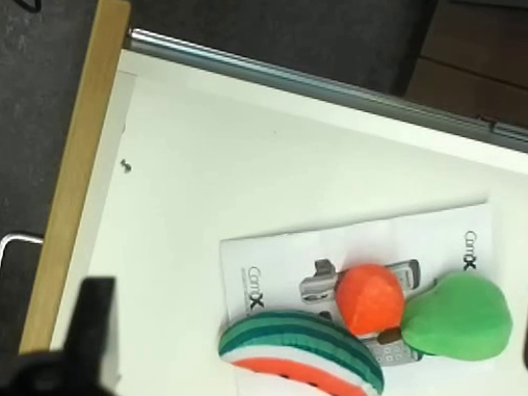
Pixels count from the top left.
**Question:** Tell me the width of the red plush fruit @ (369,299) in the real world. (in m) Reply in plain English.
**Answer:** To fit around the red plush fruit @ (369,299), the fingers should spread 0.049 m.

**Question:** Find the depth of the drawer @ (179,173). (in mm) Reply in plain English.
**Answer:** The drawer @ (179,173) sits 565 mm from the camera.

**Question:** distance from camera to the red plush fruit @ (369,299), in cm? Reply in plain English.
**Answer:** Looking through the camera, the red plush fruit @ (369,299) is about 55.9 cm away.

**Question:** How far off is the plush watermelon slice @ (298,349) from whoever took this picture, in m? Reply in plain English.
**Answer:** The plush watermelon slice @ (298,349) lies at roughly 0.556 m from the camera.

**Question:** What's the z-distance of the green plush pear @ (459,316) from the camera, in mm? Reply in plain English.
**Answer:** The depth of the green plush pear @ (459,316) is 560 mm.

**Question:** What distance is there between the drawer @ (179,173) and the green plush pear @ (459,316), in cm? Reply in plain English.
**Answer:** Going straight from the drawer @ (179,173) to the green plush pear @ (459,316) covers 23.1 cm.

